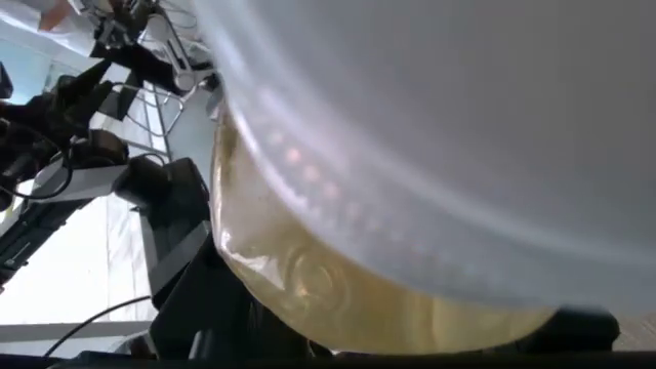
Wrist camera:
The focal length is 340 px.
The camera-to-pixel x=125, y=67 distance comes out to 273 cm.
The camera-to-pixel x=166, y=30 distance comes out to 168 cm.
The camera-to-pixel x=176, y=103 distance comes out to 310 cm.
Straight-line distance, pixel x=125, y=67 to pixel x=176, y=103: 50 cm.
